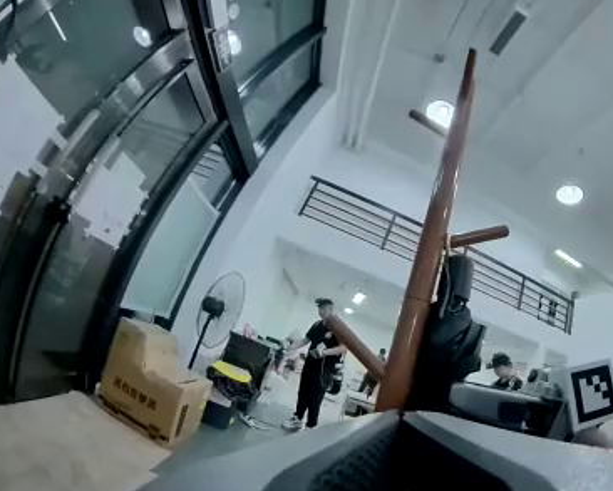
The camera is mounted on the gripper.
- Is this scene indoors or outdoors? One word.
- Indoors
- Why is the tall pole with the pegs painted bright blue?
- It isn't blue, it's brown.
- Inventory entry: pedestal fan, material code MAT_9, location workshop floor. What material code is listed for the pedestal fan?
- The pedestal fan is listed under material code MAT_9.
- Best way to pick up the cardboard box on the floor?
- Support it from underneath with both hands.
- The stand seen at 431,268 is how far from the camera? Tell me briefly.
- I'd say 0.25 m.
